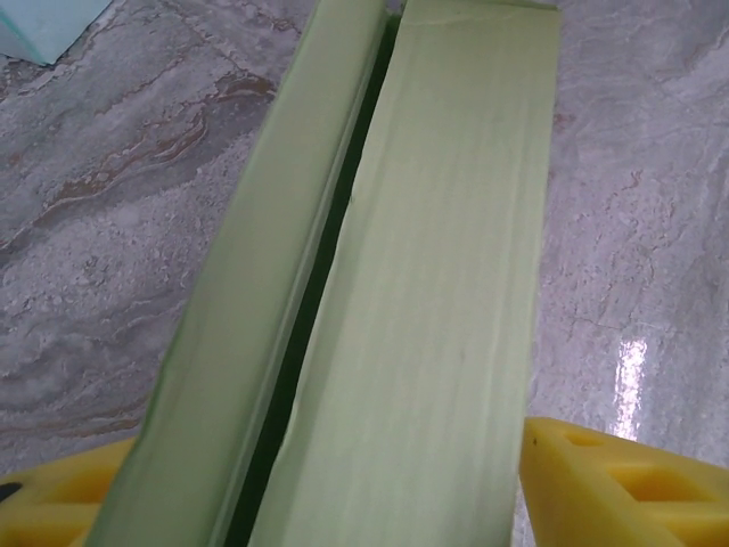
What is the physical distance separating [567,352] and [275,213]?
146 mm

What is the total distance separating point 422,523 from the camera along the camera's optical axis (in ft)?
0.217

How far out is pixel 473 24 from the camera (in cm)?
10.6

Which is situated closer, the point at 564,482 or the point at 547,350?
the point at 564,482

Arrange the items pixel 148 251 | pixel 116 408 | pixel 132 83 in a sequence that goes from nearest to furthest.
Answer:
pixel 116 408, pixel 148 251, pixel 132 83

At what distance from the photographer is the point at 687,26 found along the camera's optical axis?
0.253 meters

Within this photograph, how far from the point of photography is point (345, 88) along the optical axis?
97 mm

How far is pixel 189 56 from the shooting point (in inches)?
9.90

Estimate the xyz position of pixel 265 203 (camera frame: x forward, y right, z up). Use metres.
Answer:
(0.082, -0.019, 0.013)

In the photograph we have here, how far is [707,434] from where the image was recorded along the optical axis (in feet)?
0.551

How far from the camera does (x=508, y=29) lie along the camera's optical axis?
0.347ft

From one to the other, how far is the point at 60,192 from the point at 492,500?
23.8 cm

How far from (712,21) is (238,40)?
0.273 metres

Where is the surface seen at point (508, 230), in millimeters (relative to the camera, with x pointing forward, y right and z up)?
(86, 27, 8)

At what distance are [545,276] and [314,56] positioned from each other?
0.460 ft

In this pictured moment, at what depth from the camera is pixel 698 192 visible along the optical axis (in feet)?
0.690

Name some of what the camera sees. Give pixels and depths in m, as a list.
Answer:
- box [444, 285]: 0.081 m

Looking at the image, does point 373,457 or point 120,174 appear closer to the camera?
point 373,457
